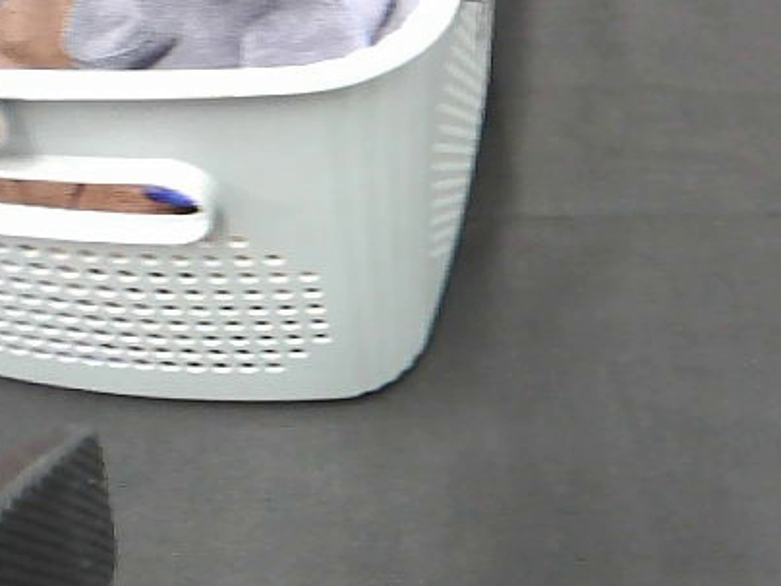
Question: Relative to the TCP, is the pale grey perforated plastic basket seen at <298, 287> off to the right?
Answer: no

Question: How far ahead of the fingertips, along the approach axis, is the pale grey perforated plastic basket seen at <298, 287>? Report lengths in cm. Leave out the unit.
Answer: 20.1

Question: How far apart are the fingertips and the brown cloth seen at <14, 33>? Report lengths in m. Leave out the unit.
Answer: 0.416

